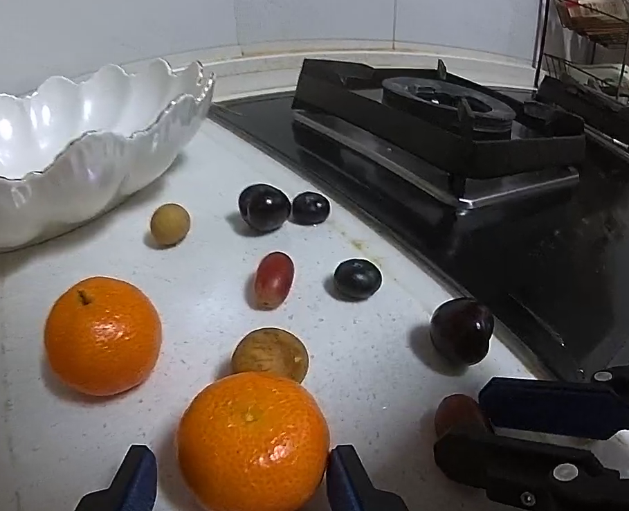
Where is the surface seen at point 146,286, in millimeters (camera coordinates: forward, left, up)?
(201, 84, -14)

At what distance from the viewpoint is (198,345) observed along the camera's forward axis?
0.562 ft

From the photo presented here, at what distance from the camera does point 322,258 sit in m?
0.226

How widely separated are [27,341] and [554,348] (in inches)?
9.93

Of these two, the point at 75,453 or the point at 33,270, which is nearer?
the point at 75,453

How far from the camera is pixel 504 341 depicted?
18.5cm

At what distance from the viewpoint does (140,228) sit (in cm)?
24.3

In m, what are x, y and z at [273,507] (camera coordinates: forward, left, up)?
(0.095, 0.009, -0.064)

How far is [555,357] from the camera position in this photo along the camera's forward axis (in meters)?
0.172

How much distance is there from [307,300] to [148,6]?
39.7cm

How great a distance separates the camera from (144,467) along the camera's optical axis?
9.3cm

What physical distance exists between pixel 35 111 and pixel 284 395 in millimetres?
401

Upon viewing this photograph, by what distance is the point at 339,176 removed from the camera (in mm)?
297

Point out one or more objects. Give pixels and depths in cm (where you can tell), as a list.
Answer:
- white bowl [40,166]
- brown fruit [270,355]: 13.9 cm

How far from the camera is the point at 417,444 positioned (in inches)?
5.53

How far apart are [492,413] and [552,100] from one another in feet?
2.042

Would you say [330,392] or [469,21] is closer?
[330,392]
